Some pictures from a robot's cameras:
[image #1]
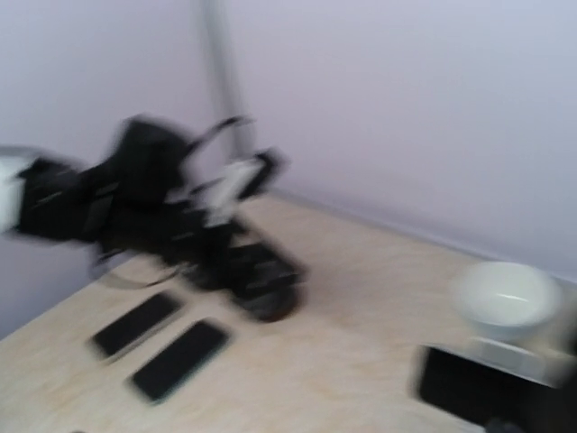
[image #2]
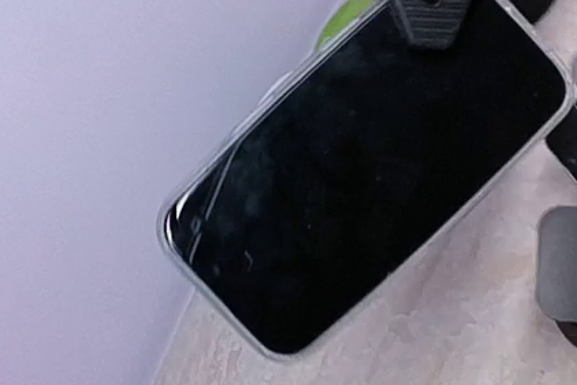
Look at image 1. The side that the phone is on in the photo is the left.
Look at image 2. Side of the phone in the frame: right.
